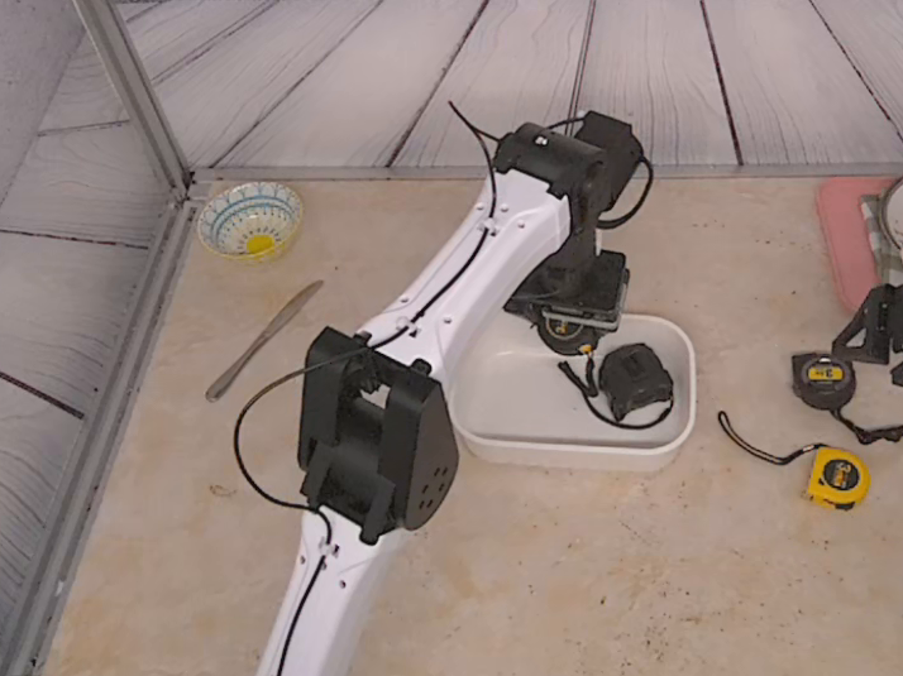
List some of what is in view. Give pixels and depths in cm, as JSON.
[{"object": "round dark grey tape measure", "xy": [825, 382], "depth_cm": 99.3}]
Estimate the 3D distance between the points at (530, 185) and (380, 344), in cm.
16.7
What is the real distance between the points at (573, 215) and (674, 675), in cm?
43.0
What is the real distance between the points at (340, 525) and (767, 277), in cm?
64.1
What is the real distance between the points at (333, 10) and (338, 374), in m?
0.629
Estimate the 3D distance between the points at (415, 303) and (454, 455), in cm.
10.8
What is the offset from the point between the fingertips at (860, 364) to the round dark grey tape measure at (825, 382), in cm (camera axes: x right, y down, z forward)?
-0.4, 3.3, 11.0
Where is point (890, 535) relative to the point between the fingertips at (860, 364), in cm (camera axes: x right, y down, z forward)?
4.1, 17.0, 3.8
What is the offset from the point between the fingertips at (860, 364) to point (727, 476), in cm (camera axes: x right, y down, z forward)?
-11.0, 12.4, 8.2
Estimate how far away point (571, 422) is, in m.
0.995
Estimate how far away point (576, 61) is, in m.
1.151
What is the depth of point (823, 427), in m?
0.993
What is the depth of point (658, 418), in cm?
99.7
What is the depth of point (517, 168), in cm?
70.7
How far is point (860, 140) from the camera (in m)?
1.245
